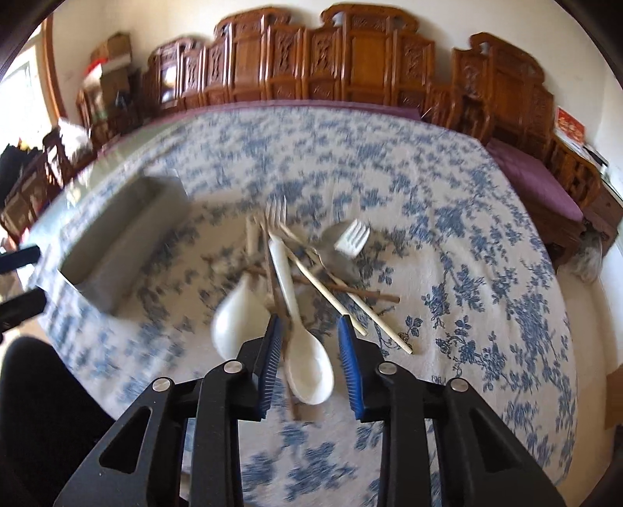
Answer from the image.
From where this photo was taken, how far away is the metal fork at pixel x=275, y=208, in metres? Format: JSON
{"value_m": 0.303}
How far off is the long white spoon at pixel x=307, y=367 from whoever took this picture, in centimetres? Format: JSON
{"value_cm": 16.7}
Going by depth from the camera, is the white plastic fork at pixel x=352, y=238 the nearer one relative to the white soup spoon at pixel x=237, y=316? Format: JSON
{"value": false}
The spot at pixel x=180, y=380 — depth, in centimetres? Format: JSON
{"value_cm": 16.7}
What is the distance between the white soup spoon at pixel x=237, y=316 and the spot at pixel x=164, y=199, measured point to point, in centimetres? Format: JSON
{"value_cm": 19.1}
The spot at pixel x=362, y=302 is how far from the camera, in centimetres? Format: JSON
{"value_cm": 20.9}
